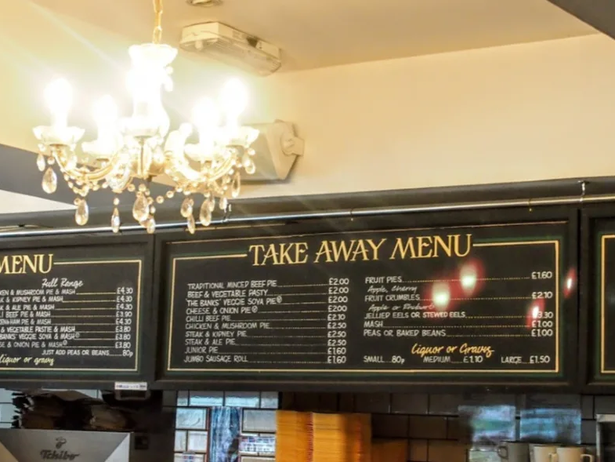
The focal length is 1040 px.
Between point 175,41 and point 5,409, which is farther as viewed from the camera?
point 5,409

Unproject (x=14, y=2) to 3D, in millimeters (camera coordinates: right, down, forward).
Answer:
(-1031, -802, 3660)

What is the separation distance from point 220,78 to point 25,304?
4.84 ft

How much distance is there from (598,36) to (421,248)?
1.03m

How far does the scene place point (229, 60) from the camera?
3978mm

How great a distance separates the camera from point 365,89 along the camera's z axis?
4.28m

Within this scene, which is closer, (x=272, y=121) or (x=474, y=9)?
(x=474, y=9)

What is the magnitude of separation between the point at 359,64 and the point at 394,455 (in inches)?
63.6

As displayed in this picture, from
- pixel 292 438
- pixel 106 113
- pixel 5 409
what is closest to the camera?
pixel 106 113

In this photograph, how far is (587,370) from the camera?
3608mm

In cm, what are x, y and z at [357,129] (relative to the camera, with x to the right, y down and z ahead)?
(21, -42, 429)

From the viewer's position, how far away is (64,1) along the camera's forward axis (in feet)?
11.9

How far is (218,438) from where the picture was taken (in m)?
4.65

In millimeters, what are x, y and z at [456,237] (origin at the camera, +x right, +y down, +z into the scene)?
(564, 24, 3925)

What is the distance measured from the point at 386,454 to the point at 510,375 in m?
0.76

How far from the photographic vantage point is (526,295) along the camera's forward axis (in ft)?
12.4

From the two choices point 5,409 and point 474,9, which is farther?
point 5,409

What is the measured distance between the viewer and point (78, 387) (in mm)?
4631

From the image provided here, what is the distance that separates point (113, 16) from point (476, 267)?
1623 millimetres

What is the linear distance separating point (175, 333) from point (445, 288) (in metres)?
1.25

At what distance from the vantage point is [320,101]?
14.3 feet

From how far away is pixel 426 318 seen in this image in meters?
3.95

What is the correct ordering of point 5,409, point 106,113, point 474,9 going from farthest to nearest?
point 5,409 → point 474,9 → point 106,113
